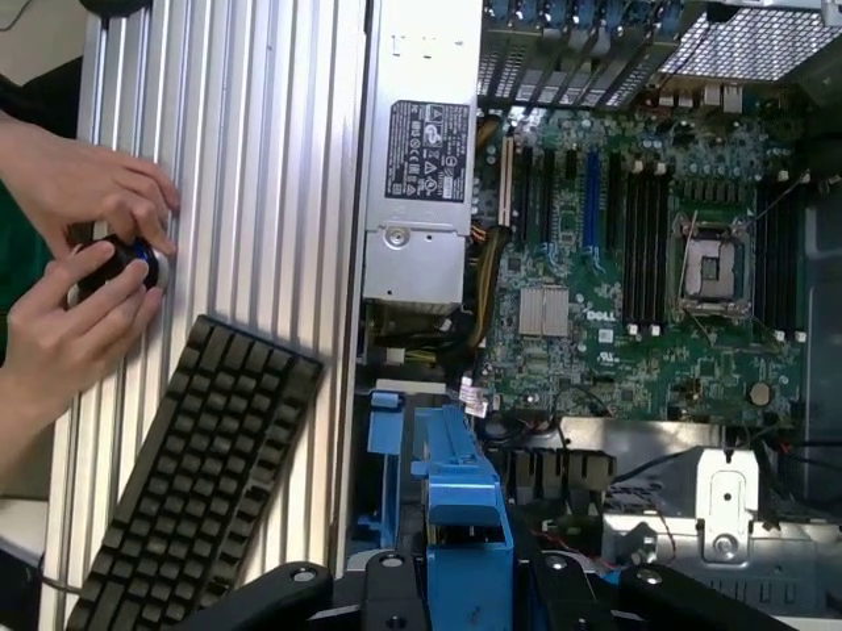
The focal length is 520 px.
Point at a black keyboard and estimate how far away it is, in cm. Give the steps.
Pixel: (232, 413)
Opposite edges: (133, 470), (257, 522)
Size in the image = √((257 − 133)² + (522 − 470)²) = 134 px
Physical size ≈ 11.9 cm
Depth = focal length × physical size ÷ size in the image = 520 × 11.9 ÷ 134 = 46.2 cm
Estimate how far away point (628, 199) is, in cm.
48.1
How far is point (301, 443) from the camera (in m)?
0.481
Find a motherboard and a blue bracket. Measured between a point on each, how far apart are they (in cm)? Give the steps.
Motherboard: at (650, 301), depth ≈ 47.7 cm
Blue bracket: at (469, 575), depth ≈ 10.4 cm
Offset in the image plane ≈ 21.5 cm
Depth offset = 47.7 − 10.4 = 37.3 cm
Distance = √(offset in the image plane² + depth offset²) = √(21.5² + 37.3²) = 43.1 cm
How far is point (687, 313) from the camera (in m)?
0.476
